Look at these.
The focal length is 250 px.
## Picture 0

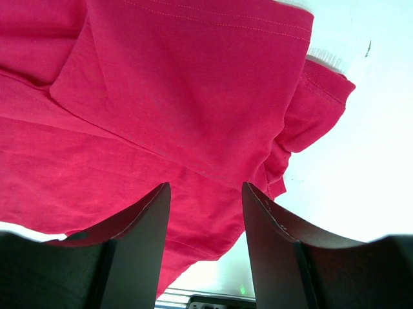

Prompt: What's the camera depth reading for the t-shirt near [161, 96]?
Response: 19.8 centimeters

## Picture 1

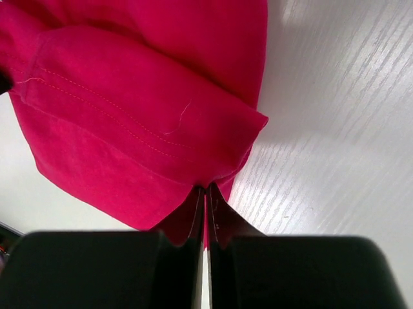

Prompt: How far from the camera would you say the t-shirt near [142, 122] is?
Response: 13.4 centimeters

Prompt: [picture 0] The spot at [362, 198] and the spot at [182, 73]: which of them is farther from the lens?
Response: the spot at [362, 198]

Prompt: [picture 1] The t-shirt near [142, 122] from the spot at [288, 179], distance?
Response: 10.1 centimeters

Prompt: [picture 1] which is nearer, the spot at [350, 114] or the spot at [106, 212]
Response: the spot at [350, 114]

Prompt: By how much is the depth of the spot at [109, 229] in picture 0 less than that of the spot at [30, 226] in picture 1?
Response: 29.6 centimeters

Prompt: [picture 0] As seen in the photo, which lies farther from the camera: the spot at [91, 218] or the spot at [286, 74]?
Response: the spot at [91, 218]

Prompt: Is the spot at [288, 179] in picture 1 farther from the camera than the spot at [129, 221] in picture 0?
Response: yes

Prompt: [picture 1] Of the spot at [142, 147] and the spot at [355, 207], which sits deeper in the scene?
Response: the spot at [355, 207]

